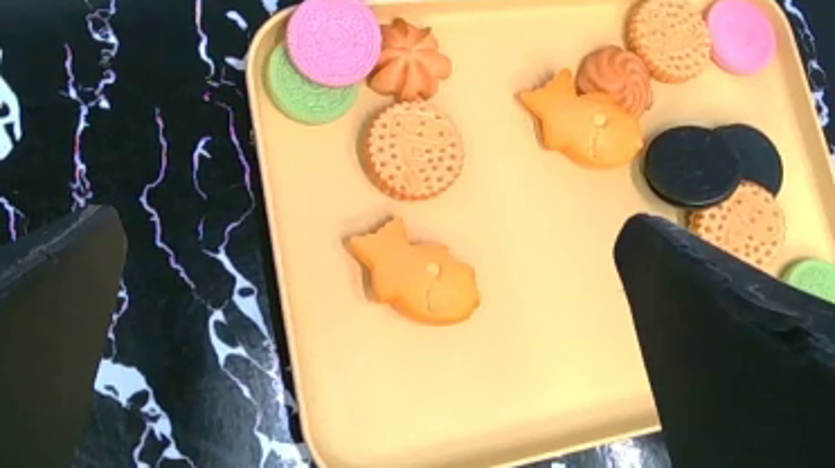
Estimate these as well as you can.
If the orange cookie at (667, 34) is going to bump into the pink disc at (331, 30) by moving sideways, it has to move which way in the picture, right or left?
Left
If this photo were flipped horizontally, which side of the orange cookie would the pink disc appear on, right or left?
Right
